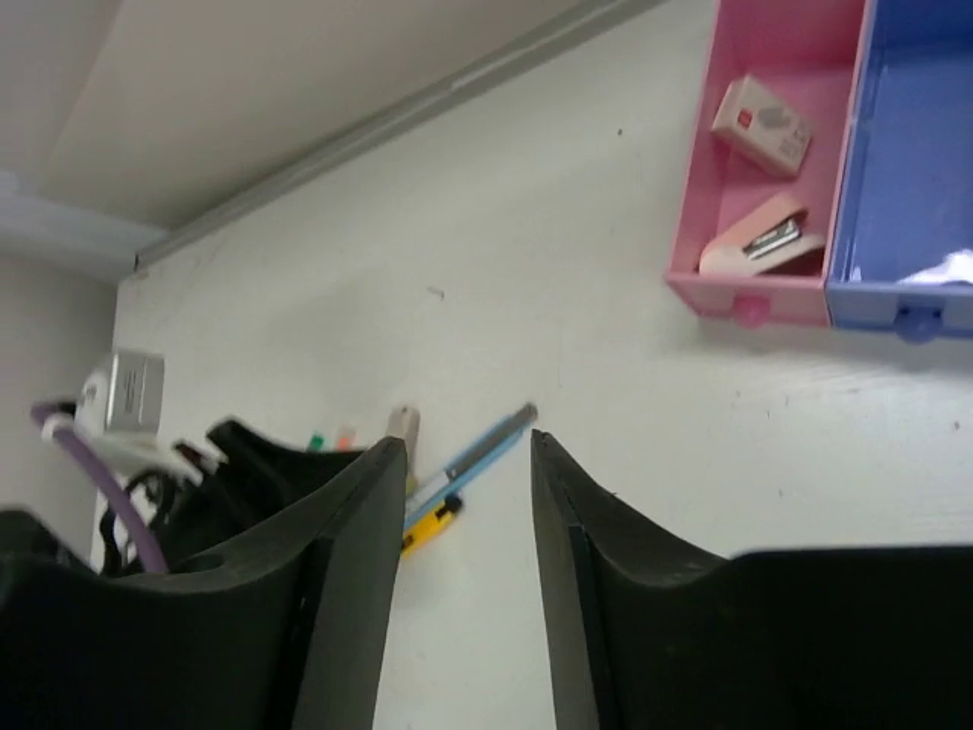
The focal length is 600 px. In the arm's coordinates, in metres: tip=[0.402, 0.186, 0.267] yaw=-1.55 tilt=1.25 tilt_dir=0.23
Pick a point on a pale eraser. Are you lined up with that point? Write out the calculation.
Pale eraser: pixel (765, 130)
Going straight down, the gripper lands at: (707, 509)
Error right in the picture ≈ 0.066 m
Error up in the picture ≈ 0.198 m
Picture right, in the arm's axes = (cos(yaw), sin(yaw)) = (cos(-1.55), sin(-1.55)) = (0.021, -1.000)
Picture up, in the arm's axes = (-sin(yaw), cos(yaw)) = (1.000, 0.021)
Move = error right × picture right + error up × picture up = 0.066 × (0.021, -1.000) + 0.198 × (1.000, 0.021) = (0.199, -0.062) m
Goal = tip + move = (0.402, 0.186) + (0.199, -0.062) = (0.601, 0.124) m
Distance to move = √(0.199² + (-0.062)²) = 0.208 m
Lined up (within 0.02 m)? 0.208 ≥ 0.02, so no
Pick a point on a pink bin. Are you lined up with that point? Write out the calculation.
Pink bin: pixel (801, 46)
Going straight down, the gripper lands at: (707, 509)
Error right in the picture ≈ 0.092 m
Error up in the picture ≈ 0.253 m
Picture right, in the arm's axes = (cos(yaw), sin(yaw)) = (cos(-1.55), sin(-1.55)) = (0.021, -1.000)
Picture up, in the arm's axes = (-sin(yaw), cos(yaw)) = (1.000, 0.021)
Move = error right × picture right + error up × picture up = 0.092 × (0.021, -1.000) + 0.253 × (1.000, 0.021) = (0.255, -0.087) m
Goal = tip + move = (0.402, 0.186) + (0.255, -0.087) = (0.657, 0.099) m
Distance to move = √(0.255² + (-0.087)²) = 0.269 m
Lined up (within 0.02 m)? 0.269 ≥ 0.02, so no
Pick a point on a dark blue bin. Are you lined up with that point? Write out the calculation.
Dark blue bin: pixel (906, 190)
Going straight down, the gripper lands at: (707, 509)
Error right in the picture ≈ 0.125 m
Error up in the picture ≈ 0.158 m
Picture right, in the arm's axes = (cos(yaw), sin(yaw)) = (cos(-1.55), sin(-1.55)) = (0.021, -1.000)
Picture up, in the arm's axes = (-sin(yaw), cos(yaw)) = (1.000, 0.021)
Move = error right × picture right + error up × picture up = 0.125 × (0.021, -1.000) + 0.158 × (1.000, 0.021) = (0.161, -0.122) m
Goal = tip + move = (0.402, 0.186) + (0.161, -0.122) = (0.563, 0.064) m
Distance to move = √(0.161² + (-0.122)²) = 0.202 m
Lined up (within 0.02 m)? 0.202 ≥ 0.02, so no
